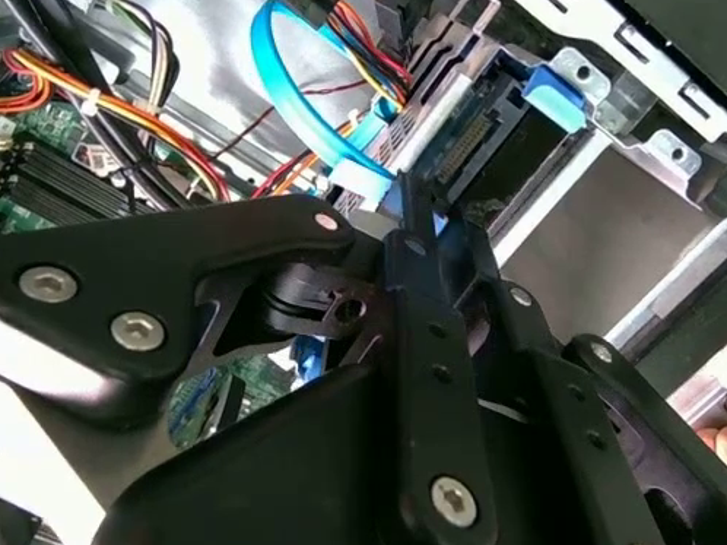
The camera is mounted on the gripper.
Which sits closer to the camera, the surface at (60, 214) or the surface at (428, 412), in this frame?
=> The surface at (428, 412).
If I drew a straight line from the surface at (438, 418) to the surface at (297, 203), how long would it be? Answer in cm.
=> 5.5 centimeters.
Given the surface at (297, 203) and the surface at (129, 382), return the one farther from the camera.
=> The surface at (297, 203).
